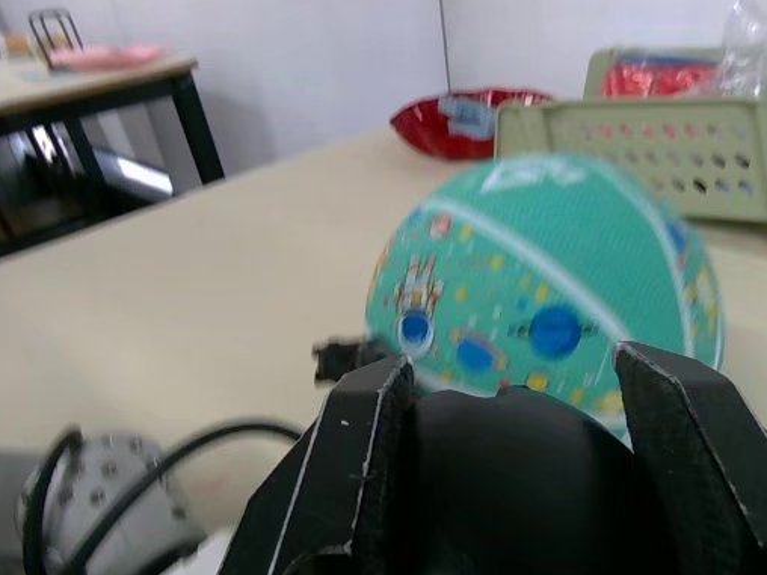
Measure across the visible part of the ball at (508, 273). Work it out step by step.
Physical size ~ 15.0 cm
Endpoints: (389, 246), (723, 324)
Size in the image = sqrt((723 - 389)**2 + (324 - 246)**2) = 343 px
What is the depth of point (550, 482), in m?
0.073
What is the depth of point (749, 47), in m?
0.548
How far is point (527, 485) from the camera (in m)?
0.072
